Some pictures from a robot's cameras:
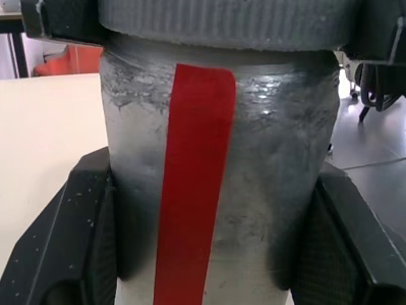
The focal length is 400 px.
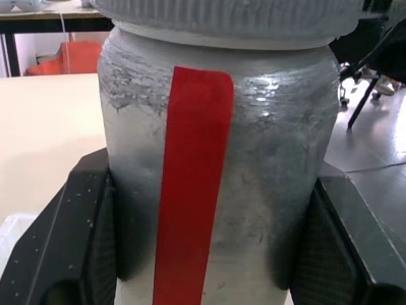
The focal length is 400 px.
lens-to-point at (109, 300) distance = 3.0 in
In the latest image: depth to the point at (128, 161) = 2.8 in
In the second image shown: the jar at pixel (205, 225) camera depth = 2.7 in
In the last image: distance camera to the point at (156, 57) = 2.5 in
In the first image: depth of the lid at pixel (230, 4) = 2.2 in
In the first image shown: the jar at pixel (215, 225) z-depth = 2.7 in
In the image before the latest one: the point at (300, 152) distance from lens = 2.7 in
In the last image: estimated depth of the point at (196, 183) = 2.6 in
